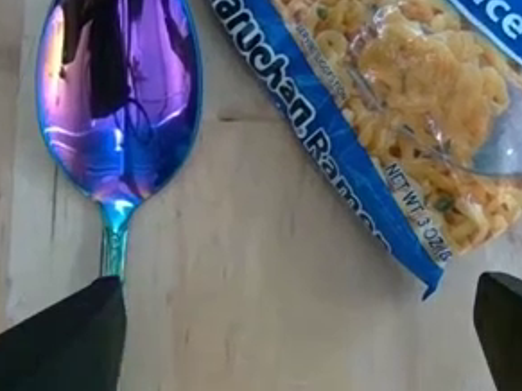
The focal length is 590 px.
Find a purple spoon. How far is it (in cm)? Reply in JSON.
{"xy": [117, 60], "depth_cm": 14.4}
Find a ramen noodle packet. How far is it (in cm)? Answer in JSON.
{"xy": [478, 51], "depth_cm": 14.8}
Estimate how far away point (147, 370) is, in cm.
15.3
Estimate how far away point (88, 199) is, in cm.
16.0
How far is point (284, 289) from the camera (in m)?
0.162
